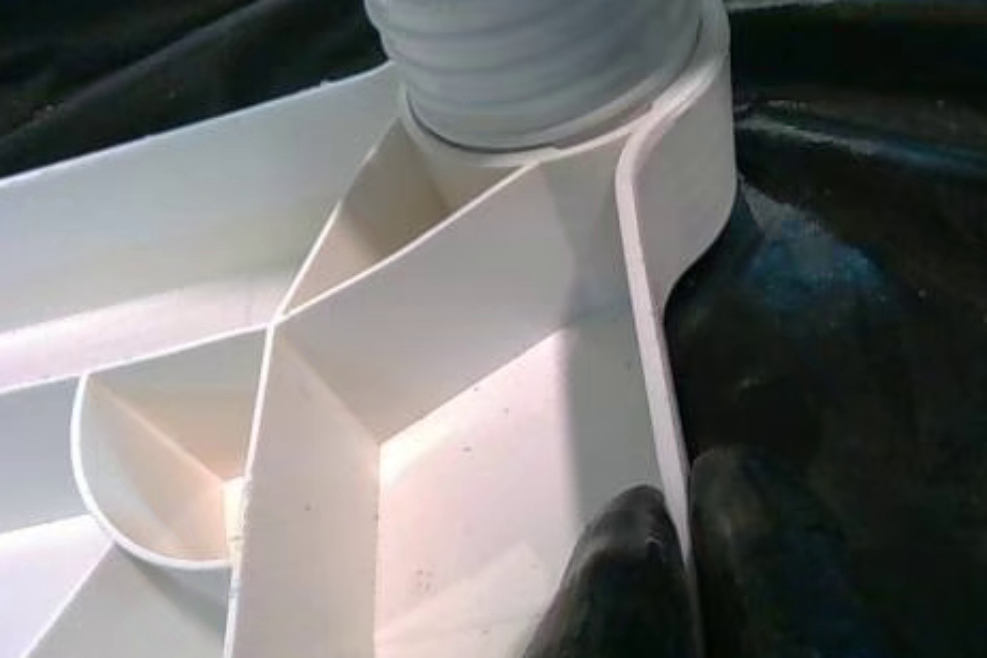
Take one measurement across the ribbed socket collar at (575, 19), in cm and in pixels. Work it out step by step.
Actual size ≈ 4.9 cm
Opposite edges: (383, 46), (698, 2)
Size in pixels = √((698 − 383)² + (46 − 2)²) = 318 px
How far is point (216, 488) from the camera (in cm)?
15.9
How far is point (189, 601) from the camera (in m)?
0.13
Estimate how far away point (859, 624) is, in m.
0.07
